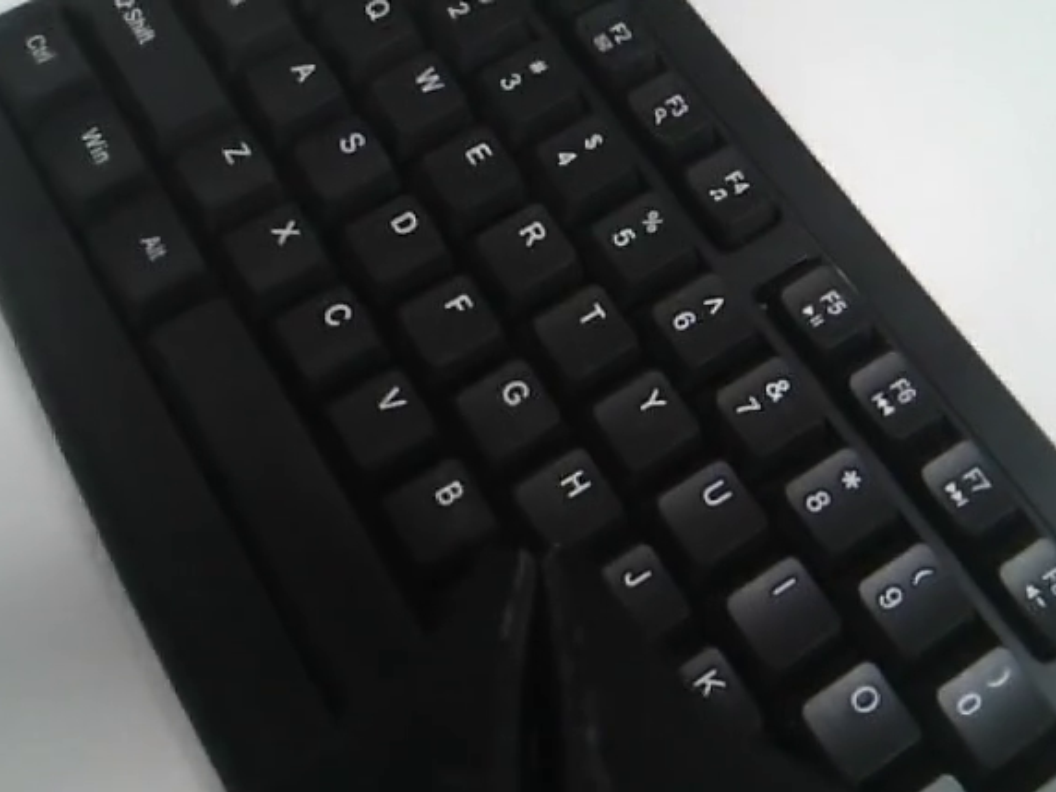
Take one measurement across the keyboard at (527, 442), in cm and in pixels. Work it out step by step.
Physical size: about 16.8 cm
Opposite edges: (60, 442), (1047, 442)
Size in the image = 1047 - 60 = 987 px
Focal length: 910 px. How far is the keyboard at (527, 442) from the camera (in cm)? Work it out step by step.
Depth = focal length * physical size / size in the image = 910 * 16.8 / 987 = 15.5 cm
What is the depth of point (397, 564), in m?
0.146
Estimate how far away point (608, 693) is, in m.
0.078
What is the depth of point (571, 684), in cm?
8.1
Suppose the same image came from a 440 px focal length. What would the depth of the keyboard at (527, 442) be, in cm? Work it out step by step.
Depth = focal length * physical size / size in the image = 440 * 16.8 / 987 = 7.5 cm
